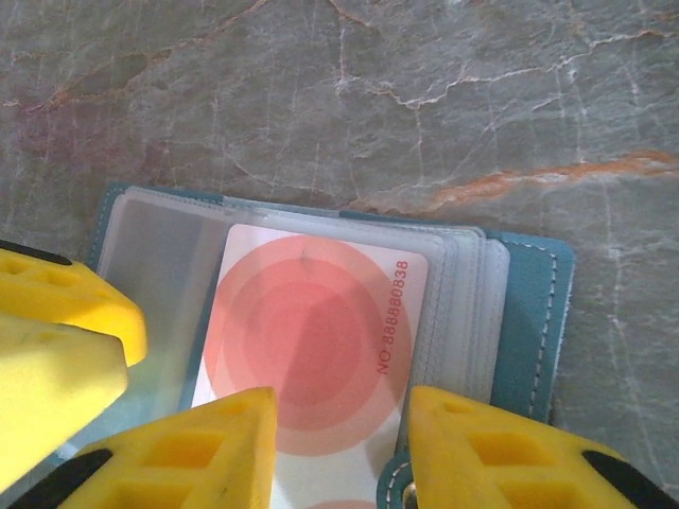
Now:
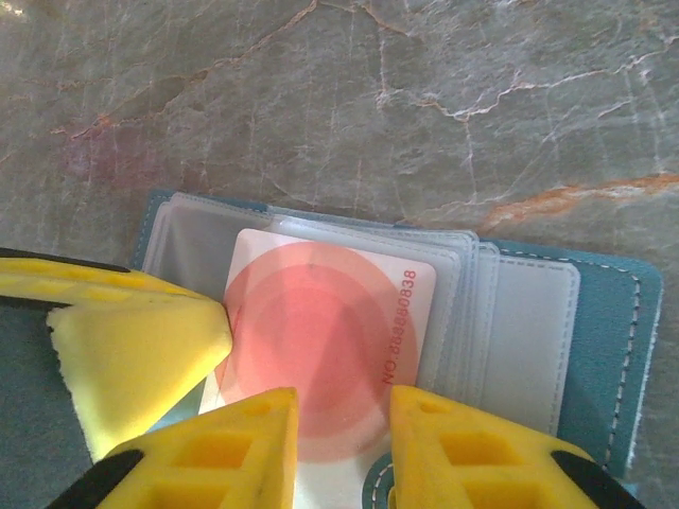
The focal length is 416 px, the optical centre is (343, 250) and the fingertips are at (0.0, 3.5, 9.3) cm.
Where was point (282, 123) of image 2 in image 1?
[245, 105]
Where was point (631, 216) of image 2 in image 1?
[556, 200]
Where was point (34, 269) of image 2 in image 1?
out of view
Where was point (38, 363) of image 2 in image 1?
out of view
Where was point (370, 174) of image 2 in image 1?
[327, 156]
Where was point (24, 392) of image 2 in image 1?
out of view
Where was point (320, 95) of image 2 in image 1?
[282, 79]
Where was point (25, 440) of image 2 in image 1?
out of view
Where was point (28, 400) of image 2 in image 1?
out of view
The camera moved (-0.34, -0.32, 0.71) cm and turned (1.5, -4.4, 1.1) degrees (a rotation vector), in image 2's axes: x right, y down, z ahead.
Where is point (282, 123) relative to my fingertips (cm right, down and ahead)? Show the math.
Same point in image 1: (245, 105)
Lens distortion: small
Without the rotation = (245, 105) rotated by (-1.5, 4.4, -1.1) degrees = (276, 121)
Parallax in x = 276 - 282 = -6 px, too small to triangulate
Depth ≈ 14.1 cm
Right of the camera = (x - centre x) × depth / focal length = (282 - 343) × 14.1 / 416 = -2.1 cm
Down from the camera = (y - centre y) × depth / focal length = (123 - 250) × 14.1 / 416 = -4.3 cm
From the fingertips = (right, down, depth) - fingertips = (-2.1, -4.3, 14.1) - (0.0, 3.5, 9.3) = (-2.1, -7.8, 4.8) cm
Between the fingers? no
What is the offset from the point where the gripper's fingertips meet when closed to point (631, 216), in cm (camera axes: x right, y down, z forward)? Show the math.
Same point in image 1: (556, 200)
Lens distortion: small
Without the rotation = (556, 200) rotated by (-1.5, 4.4, -1.1) degrees = (596, 205)
Parallax in x = 596 - 631 = -35 px
Pixels from centre = 596 - 343 = 253 px
Depth = (focal length × move right - pixels from centre × move ahead) / parallax = (416 × (-0.34) - 253 × 0.71) / (-35) = (-141.44 - 179.63) / (-35) = -321.07 / (-35) = 9.2 cm
Right of the camera = (x - centre x) × depth / focal length = (631 - 343) × 9.2 / 416 = 6.4 cm
Down from the camera = (y - centre y) × depth / focal length = (216 - 250) × 9.2 / 416 = -0.8 cm
From the fingertips = (right, down, depth) - fingertips = (6.4, -0.8, 9.2) - (0.0, 3.5, 9.3) = (6.4, -4.3, -0.1) cm
Between the fingers? no
